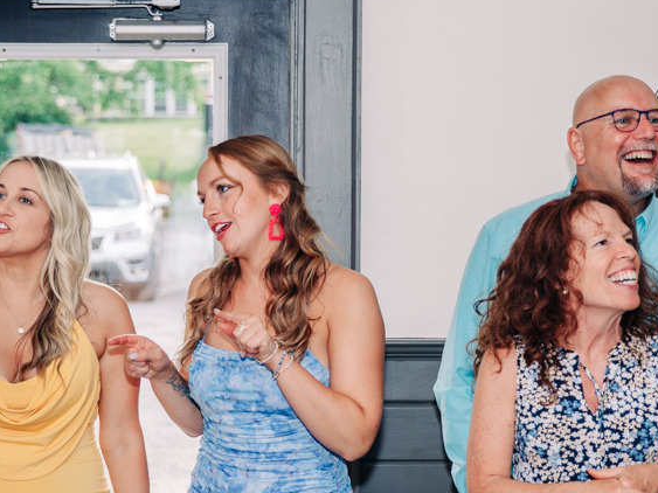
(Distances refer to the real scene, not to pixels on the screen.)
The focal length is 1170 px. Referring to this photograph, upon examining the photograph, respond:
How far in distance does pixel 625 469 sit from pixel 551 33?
5.05 ft

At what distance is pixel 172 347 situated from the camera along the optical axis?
3.41m

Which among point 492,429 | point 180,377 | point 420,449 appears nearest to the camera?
point 492,429

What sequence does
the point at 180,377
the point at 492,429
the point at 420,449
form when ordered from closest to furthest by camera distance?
the point at 492,429 < the point at 180,377 < the point at 420,449

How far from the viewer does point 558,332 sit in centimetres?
231

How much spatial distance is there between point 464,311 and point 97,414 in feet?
3.10

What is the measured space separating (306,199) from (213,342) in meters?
0.83

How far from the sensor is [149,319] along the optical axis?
11.2 ft

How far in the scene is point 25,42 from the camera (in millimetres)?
3371

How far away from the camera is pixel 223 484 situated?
7.97ft

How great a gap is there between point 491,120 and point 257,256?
3.34ft

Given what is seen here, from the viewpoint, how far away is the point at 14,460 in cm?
260

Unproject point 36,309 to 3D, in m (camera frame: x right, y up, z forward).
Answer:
(-0.68, -0.15, 2.71)

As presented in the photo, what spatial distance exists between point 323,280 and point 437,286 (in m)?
0.83

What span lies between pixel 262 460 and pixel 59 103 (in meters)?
1.46

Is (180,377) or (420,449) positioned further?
(420,449)

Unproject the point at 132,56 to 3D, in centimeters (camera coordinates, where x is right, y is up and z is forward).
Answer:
(-57, 55, 340)

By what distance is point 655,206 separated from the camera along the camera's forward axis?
290 centimetres

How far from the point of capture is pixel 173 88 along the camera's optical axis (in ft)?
11.2

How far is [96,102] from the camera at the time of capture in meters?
3.41

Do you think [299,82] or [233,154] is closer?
[233,154]

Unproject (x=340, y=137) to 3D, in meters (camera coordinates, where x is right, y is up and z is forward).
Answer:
(0.03, 0.30, 3.25)

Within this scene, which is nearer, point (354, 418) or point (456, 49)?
point (354, 418)
